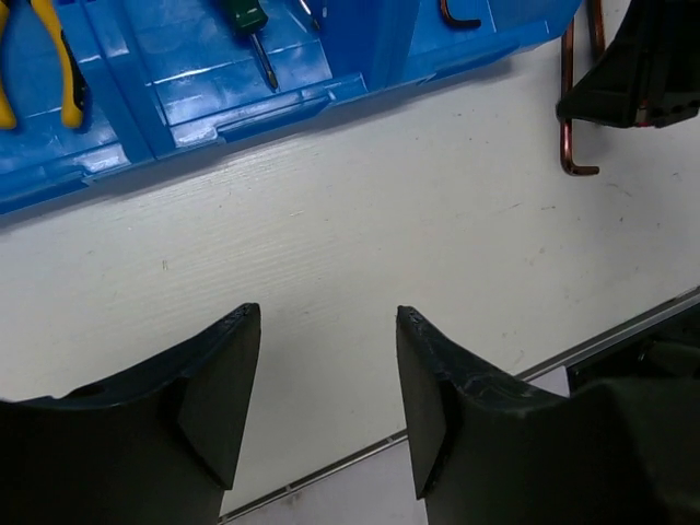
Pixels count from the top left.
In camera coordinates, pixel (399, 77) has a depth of 28.0 cm.
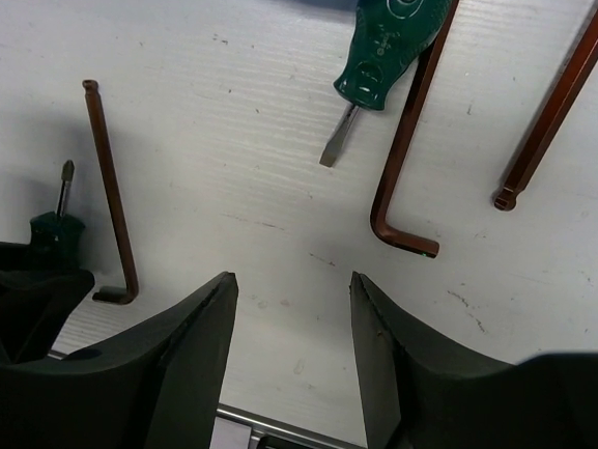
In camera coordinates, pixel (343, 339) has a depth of 25.4 cm.
